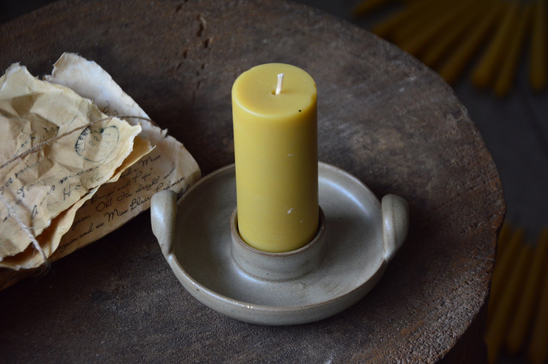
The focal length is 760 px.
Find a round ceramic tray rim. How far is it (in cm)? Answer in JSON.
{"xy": [261, 306], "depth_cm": 46.5}
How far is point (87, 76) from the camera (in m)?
0.624
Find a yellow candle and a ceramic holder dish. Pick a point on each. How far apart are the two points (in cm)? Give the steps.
Yellow candle: pixel (275, 157), depth ≈ 45.7 cm
Ceramic holder dish: pixel (288, 272), depth ≈ 51.0 cm
Gap across the image ≈ 7.6 cm
Depth gap = 51.0 - 45.7 = 5.3 cm
Straight-line distance = sqrt(gap across the image^2 + depth gap^2) = sqrt(7.6^2 + 5.3^2) = 9.3 cm
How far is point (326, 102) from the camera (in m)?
0.660
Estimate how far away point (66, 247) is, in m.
0.537
